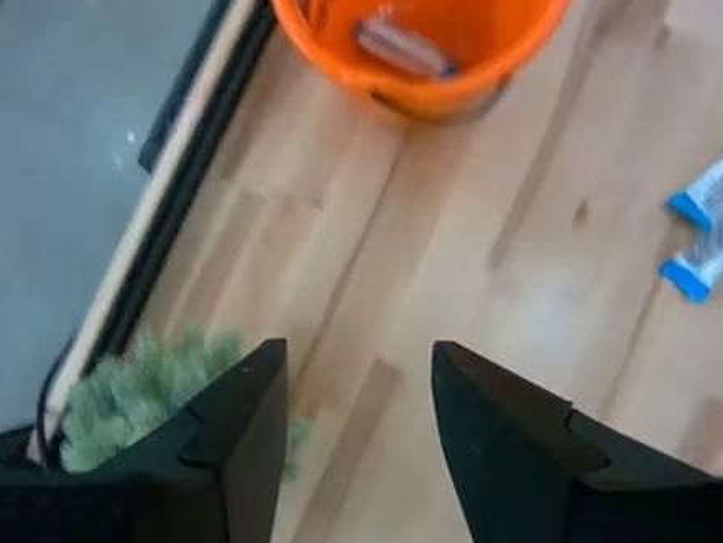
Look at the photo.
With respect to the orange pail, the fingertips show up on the left side of the frame.
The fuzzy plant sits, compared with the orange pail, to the left in the photo.
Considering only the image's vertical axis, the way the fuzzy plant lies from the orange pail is down.
